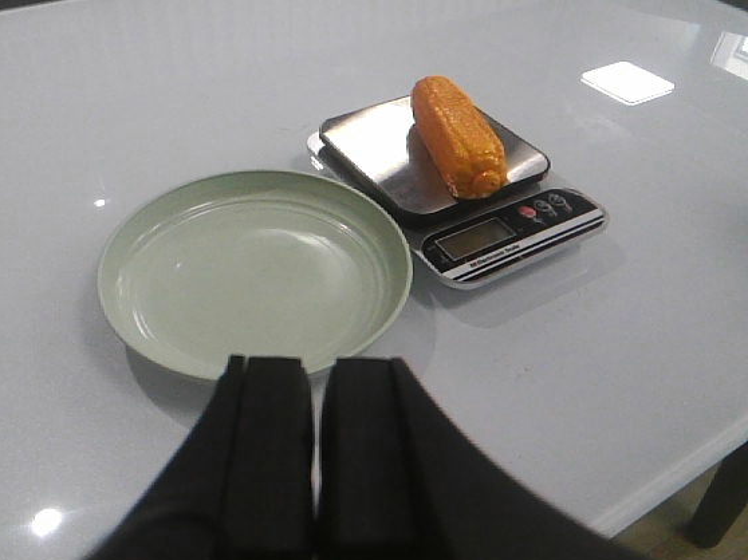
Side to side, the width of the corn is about 44 millimetres.
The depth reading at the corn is 439 millimetres.
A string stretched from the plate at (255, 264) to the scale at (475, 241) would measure 150 millimetres.
